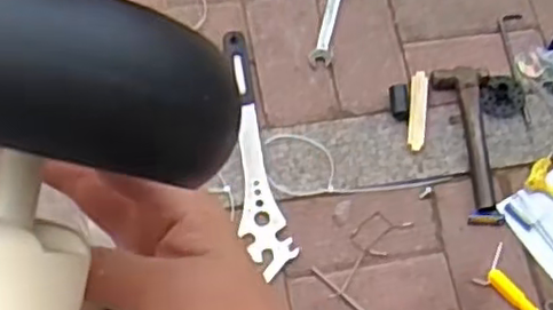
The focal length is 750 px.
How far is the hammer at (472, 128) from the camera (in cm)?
95.5
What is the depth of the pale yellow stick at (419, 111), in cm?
96.9
